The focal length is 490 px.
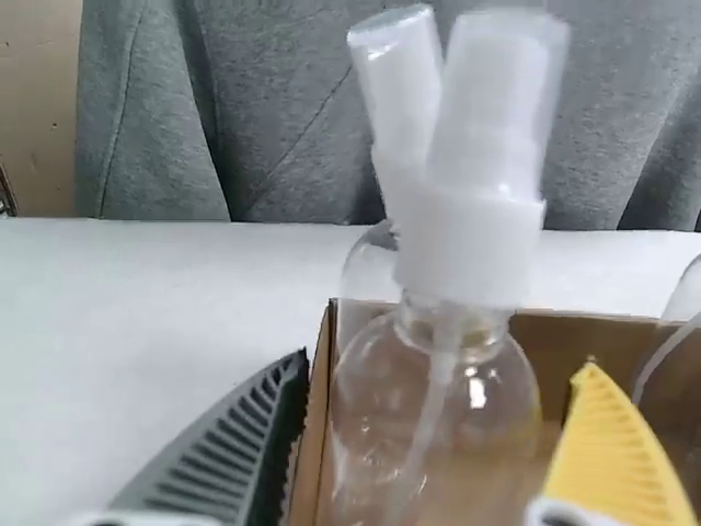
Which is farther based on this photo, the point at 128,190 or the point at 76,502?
the point at 128,190

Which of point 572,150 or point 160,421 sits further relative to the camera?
point 572,150

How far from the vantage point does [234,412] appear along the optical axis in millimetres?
98

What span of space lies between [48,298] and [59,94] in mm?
648

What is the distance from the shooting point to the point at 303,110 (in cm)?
30.7

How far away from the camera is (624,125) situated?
0.335 metres

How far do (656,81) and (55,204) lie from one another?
80.5cm

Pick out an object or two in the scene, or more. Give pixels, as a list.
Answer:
- box wall (318,416)

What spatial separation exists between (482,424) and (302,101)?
25.0 cm

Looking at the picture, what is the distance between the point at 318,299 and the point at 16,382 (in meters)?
0.149

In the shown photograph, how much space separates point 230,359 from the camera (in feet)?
0.785

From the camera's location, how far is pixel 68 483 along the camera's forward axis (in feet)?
0.587

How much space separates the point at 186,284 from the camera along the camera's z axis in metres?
0.291

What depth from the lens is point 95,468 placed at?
185 millimetres

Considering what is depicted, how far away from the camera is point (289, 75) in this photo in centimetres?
29.2

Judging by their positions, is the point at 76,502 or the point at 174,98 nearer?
the point at 76,502

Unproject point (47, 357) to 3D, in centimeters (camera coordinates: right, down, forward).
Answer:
(-14.3, 4.4, 23.3)

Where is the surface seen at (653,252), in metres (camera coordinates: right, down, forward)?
(0.232, -0.009, 0.382)
